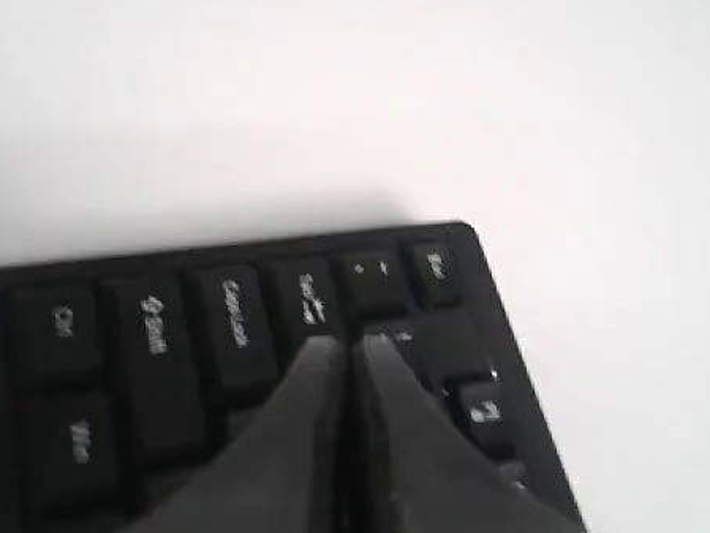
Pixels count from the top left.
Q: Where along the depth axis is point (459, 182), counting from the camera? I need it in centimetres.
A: about 25.2 centimetres
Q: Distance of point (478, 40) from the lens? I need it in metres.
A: about 0.282 metres
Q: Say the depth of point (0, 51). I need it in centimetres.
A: about 20.4 centimetres
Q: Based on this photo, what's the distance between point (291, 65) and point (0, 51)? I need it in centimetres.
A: about 8.4 centimetres
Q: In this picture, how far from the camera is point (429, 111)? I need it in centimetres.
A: about 25.9 centimetres
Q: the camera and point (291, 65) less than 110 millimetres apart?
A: no
